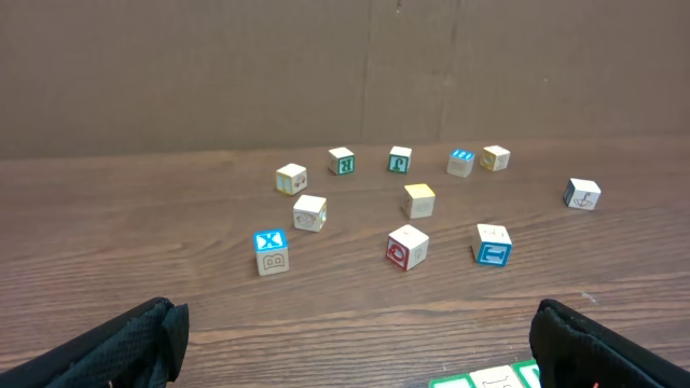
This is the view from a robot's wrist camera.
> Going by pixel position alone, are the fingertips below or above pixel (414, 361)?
Above
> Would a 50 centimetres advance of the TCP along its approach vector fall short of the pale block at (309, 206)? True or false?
False
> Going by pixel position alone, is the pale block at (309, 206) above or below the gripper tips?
Above
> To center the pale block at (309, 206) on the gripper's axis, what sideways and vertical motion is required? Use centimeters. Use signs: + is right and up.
-4.1, -11.3
